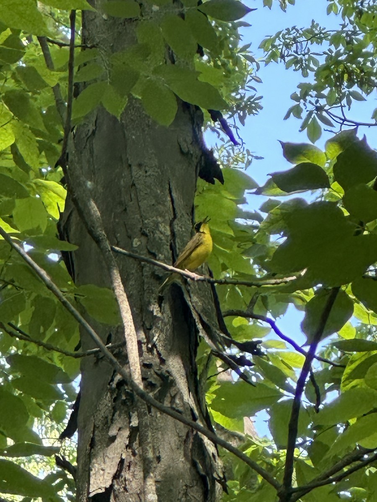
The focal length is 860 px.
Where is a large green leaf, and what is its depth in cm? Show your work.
Location: (191, 87)
Edge pixels: (158, 67), (224, 108)
Span in pixels = √((224 - 158)² + (108 - 67)²) = 78 px
Real span ≈ 9.6 cm
Distance from the camera = focal length × real span / span in pixels = 860 × 9.6 / 78 = 105.8 cm
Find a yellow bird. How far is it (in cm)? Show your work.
Location: (194, 251)
Edge pixels: (159, 290), (209, 218)
Span in pixels = √((209 - 159)² + (290 - 218)²) = 88 px
Real span ≈ 13.6 cm
Distance from the camera = focal length × real span / span in pixels = 860 × 13.6 / 88 = 132.9 cm
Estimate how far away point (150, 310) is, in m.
1.223
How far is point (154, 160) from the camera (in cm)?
137.8
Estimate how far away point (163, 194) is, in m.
1.346
